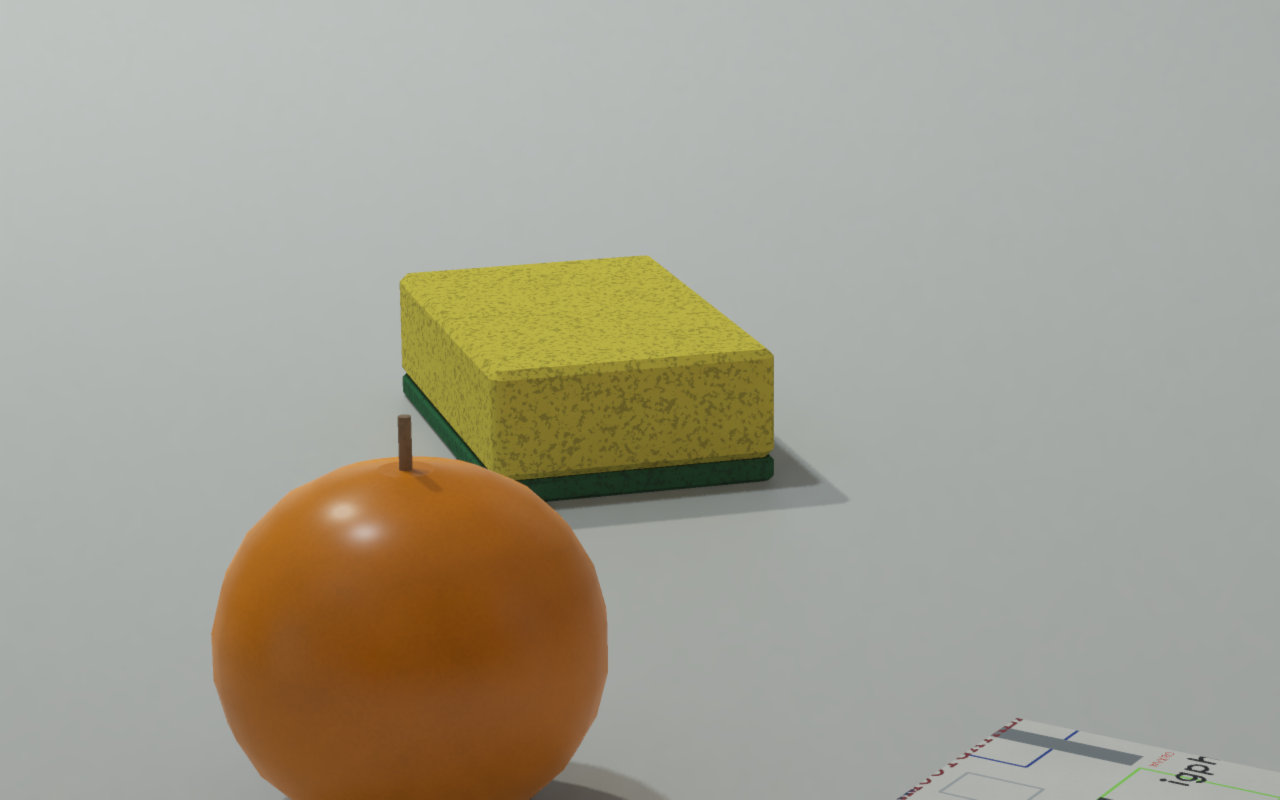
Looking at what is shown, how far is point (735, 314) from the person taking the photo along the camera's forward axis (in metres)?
1.013

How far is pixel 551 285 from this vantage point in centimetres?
90.6

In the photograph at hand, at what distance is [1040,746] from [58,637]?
0.219 m

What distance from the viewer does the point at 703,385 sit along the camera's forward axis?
83.5 cm

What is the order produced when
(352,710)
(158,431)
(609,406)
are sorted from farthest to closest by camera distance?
(158,431) > (609,406) > (352,710)

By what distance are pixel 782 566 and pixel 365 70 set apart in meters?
0.681

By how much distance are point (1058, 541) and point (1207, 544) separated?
1.37 inches

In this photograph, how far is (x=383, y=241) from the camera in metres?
1.112

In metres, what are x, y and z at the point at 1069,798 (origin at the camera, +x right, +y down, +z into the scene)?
(0.082, 0.076, 0.645)

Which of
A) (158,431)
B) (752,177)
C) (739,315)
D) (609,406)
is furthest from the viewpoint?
(752,177)

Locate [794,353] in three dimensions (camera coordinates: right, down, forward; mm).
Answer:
(44, -13, 968)

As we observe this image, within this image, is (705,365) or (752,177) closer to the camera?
(705,365)

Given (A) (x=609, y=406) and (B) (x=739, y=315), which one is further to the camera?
(B) (x=739, y=315)

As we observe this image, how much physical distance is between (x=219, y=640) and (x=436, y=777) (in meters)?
0.049

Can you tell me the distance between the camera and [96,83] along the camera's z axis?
1.401 metres

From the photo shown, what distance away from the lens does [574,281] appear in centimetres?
91.1

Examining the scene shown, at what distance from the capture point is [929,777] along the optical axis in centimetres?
65.6

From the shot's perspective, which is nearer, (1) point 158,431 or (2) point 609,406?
(2) point 609,406

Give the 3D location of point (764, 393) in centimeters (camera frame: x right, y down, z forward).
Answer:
(3.1, -0.2, 84.1)

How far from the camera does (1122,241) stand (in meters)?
1.100

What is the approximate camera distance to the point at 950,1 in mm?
1585

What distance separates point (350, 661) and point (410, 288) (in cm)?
32.2

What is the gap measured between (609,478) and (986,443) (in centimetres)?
10.7
